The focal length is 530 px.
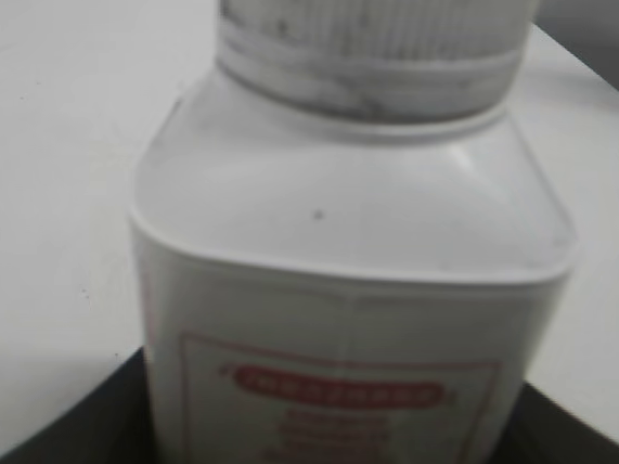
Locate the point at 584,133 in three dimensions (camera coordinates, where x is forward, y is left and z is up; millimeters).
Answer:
(350, -178, 64)

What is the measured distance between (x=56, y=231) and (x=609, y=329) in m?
0.204

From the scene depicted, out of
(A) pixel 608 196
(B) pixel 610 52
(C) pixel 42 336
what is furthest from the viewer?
(B) pixel 610 52

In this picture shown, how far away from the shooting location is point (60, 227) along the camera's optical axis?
19.4 centimetres

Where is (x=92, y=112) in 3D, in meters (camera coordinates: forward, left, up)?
(0.269, 0.111, 0.061)

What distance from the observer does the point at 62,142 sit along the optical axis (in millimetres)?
242

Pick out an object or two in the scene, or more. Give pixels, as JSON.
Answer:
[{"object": "bottle", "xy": [351, 278]}, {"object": "ribbed cap", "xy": [373, 39]}]

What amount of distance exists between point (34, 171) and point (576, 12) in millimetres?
603

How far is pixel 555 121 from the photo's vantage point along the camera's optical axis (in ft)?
1.180

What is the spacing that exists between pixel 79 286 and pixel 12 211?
0.052 meters

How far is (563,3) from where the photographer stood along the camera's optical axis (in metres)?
0.594

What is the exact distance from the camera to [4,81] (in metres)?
0.284

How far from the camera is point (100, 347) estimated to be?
15.3 cm

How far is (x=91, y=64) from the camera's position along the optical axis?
0.314 metres

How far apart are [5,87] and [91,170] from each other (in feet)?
0.324

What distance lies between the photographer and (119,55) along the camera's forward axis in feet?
1.078

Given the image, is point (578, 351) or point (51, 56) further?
point (51, 56)

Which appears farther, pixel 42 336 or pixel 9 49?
pixel 9 49
